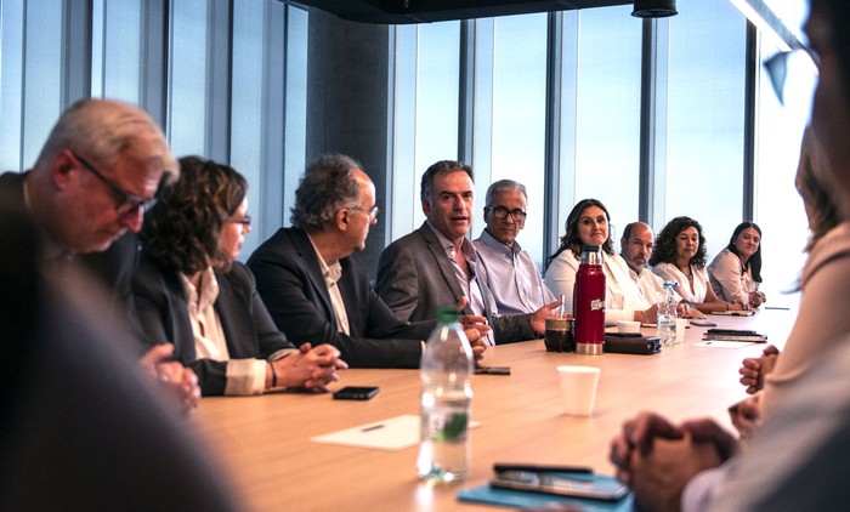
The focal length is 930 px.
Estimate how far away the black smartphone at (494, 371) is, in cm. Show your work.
Opposite edges: (474, 370), (511, 370)
Real size across the view ≈ 11.9 cm
Size in pixels = 511 − 474 = 37 px
Depth = focal length × real size ÷ size in pixels = 930 × 11.9 ÷ 37 = 299.1 cm
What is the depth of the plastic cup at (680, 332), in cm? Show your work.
Opposite edges: (681, 318), (680, 344)
Real size across the view ≈ 12.2 cm
Size in pixels = √((681 − 680)² + (344 − 318)²) = 26 px
Depth = focal length × real size ÷ size in pixels = 930 × 12.2 ÷ 26 = 436.4 cm
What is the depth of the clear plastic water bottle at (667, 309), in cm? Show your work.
Opposite edges: (667, 281), (667, 346)
Real size across the view ≈ 29.9 cm
Size in pixels = 346 − 281 = 65 px
Depth = focal length × real size ÷ size in pixels = 930 × 29.9 ÷ 65 = 427.8 cm
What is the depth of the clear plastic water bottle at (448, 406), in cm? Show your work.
Opposite edges: (449, 307), (440, 481)
Real size across the view ≈ 29.1 cm
Size in pixels = √((449 − 440)² + (481 − 307)²) = 174 px
Depth = focal length × real size ÷ size in pixels = 930 × 29.1 ÷ 174 = 155.5 cm
